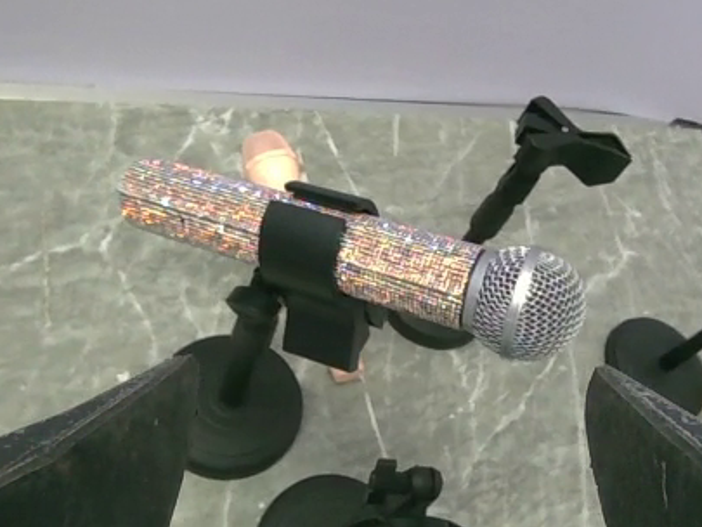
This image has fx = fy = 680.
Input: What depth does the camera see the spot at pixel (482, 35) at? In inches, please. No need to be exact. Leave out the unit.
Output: 28
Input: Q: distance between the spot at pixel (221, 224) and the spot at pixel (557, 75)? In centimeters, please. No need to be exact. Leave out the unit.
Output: 59
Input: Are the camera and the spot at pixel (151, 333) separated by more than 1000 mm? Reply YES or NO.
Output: NO
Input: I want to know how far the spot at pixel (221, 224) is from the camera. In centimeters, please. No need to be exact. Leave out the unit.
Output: 33
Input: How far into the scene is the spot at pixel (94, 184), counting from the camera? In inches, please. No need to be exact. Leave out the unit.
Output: 23
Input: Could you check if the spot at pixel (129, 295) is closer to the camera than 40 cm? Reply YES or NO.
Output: NO
